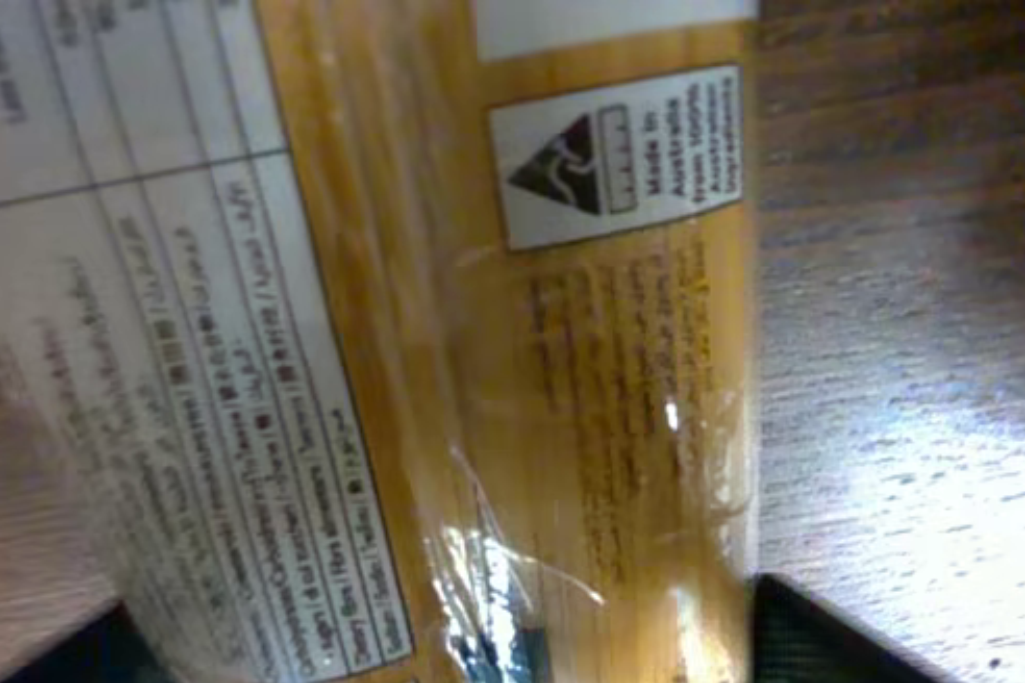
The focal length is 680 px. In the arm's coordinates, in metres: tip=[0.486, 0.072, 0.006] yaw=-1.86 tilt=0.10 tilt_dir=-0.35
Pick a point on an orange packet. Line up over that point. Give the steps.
Orange packet: pixel (438, 313)
Where the gripper would land: (471, 561)
Error right in the picture: about -0.003 m
Error up in the picture: about 0.050 m
Picture right, in the arm's axes = (cos(yaw), sin(yaw)) = (cos(-1.86), sin(-1.86)) = (-0.285, -0.958)
Picture up, in the arm's axes = (-sin(yaw), cos(yaw)) = (0.958, -0.285)
Move = error right * picture right + error up * picture up = -0.003 * (-0.285, -0.958) + 0.050 * (0.958, -0.285) = (0.049, -0.011) m
New position = tip + move = (0.486, 0.072) + (0.049, -0.011) = (0.535, 0.061) m
Distance to move = sqrt(0.049^2 + (-0.011)^2) = 0.050 m
Lined up before moving (within 0.02 m)? 0.050 >= 0.02, so no
